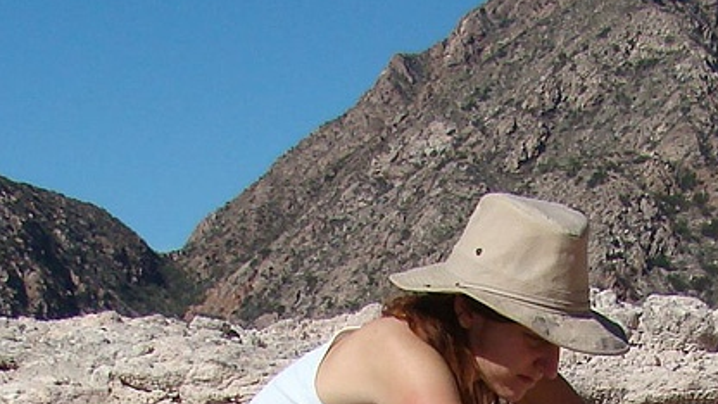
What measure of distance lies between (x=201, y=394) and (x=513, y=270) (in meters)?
1.81

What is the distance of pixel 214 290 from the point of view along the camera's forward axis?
34598mm

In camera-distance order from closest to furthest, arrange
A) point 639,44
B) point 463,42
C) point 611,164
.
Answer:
point 611,164, point 639,44, point 463,42

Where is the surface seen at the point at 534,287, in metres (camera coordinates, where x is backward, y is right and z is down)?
(-3.07, 0.41, 0.20)

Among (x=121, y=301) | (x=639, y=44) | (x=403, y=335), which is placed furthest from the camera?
(x=639, y=44)

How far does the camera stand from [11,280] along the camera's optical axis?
25.8 m

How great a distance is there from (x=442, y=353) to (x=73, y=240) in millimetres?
26252

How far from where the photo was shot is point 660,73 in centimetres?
3899

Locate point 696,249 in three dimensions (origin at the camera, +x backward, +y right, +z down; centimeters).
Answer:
(-2967, 763, 108)

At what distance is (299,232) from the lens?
37.7 meters

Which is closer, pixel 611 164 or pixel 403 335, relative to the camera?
pixel 403 335

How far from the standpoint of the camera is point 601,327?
10.1ft

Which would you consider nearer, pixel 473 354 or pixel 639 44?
pixel 473 354

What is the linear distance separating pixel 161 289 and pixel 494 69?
16.1 m

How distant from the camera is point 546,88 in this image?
1572 inches

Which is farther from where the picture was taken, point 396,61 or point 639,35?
point 396,61

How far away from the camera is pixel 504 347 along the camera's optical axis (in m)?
3.16

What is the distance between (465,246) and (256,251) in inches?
1350

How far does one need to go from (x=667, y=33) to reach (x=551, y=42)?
4319mm

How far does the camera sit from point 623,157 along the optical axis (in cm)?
3442

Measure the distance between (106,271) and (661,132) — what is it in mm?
15703

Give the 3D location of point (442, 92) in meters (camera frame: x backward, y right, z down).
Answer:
(-44.98, 2.85, -3.70)

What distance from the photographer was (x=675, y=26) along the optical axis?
4044cm
